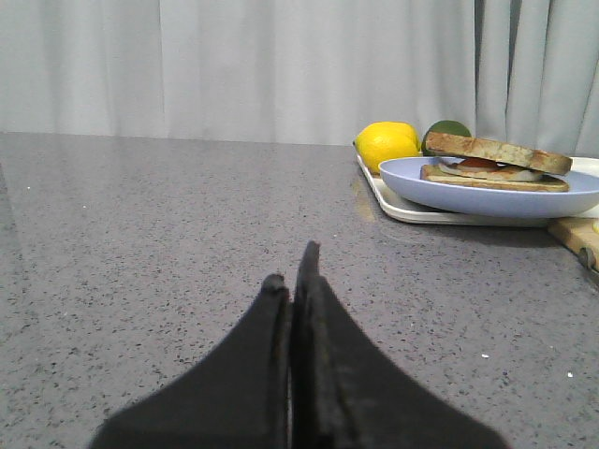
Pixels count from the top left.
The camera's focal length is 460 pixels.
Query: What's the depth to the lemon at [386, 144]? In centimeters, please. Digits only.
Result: 58.6
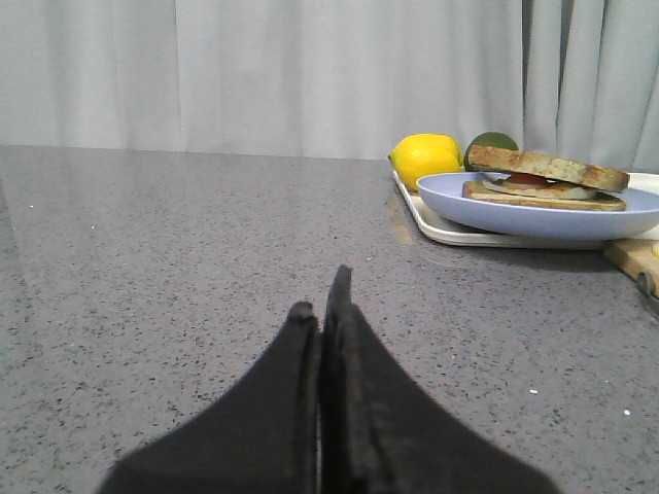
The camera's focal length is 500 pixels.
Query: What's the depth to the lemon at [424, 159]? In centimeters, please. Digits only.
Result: 58.6
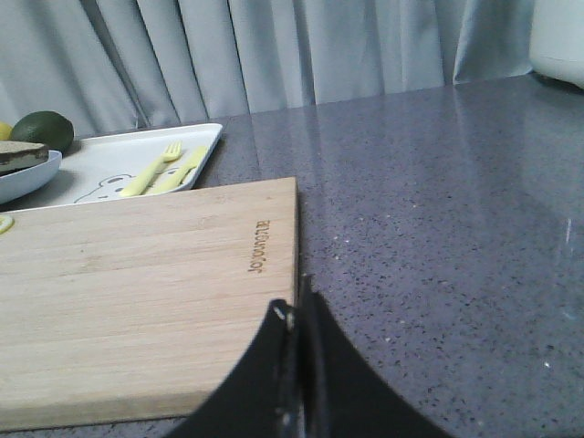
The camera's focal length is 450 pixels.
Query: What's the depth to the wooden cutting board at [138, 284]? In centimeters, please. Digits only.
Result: 28.0
